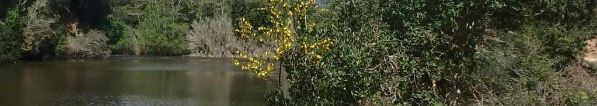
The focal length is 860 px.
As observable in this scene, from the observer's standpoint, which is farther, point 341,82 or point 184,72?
point 184,72

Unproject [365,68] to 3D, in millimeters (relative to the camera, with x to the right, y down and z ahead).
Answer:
(678, 154, 8798)

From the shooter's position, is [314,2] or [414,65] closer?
[414,65]

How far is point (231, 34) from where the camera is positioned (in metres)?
60.3

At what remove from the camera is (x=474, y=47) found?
8.70 meters

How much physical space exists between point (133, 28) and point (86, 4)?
24.6 ft

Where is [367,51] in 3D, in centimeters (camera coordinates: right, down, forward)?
(70, -1, 891)

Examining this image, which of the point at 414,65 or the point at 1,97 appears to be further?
the point at 1,97

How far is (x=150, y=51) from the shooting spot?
6591 cm

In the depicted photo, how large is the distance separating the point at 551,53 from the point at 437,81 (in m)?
6.63

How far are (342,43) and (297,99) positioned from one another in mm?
1280

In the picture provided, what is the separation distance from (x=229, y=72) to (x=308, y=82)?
32.5m

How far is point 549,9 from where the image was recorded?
351 inches

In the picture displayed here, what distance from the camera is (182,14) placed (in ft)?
229

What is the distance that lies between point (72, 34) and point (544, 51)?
4780 cm

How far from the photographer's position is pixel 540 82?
40.9 ft

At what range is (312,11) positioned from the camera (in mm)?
12021

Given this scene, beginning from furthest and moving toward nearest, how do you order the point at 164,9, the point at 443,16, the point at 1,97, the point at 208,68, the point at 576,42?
the point at 164,9
the point at 208,68
the point at 1,97
the point at 576,42
the point at 443,16

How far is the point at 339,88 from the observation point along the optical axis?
29.7 feet

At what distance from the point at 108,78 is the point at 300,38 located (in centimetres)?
2793

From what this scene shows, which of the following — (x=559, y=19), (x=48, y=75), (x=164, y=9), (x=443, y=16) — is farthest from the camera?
(x=164, y=9)

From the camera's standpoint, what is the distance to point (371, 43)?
8.99m

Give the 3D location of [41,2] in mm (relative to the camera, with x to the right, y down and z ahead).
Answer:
(-15691, -3064, 51378)
